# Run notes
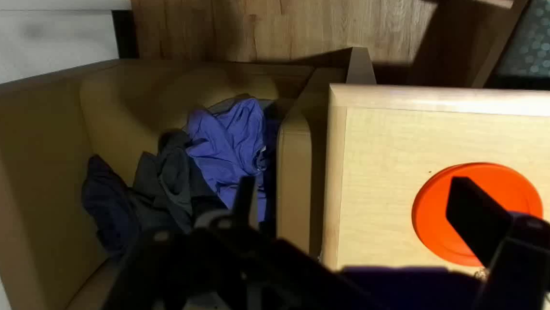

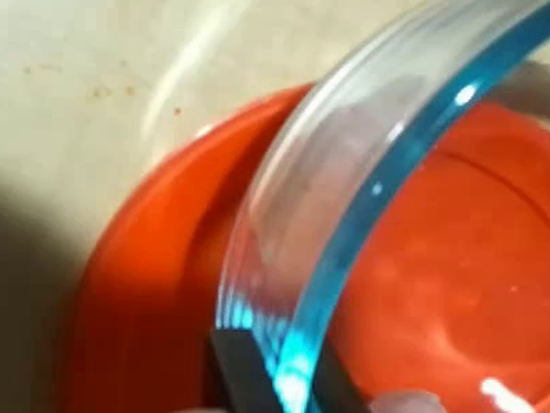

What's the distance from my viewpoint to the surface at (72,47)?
23.7 centimetres
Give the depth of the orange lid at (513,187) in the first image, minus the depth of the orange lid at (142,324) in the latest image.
19.8 centimetres
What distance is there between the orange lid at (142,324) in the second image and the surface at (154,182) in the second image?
3.5 centimetres
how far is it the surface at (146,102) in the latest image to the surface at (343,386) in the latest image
11.7 centimetres
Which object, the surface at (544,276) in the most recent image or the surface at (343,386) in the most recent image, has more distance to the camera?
the surface at (544,276) in the most recent image
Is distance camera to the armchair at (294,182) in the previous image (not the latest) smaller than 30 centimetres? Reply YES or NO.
NO
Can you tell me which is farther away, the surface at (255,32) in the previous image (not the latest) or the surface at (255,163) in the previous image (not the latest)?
the surface at (255,32) in the previous image (not the latest)
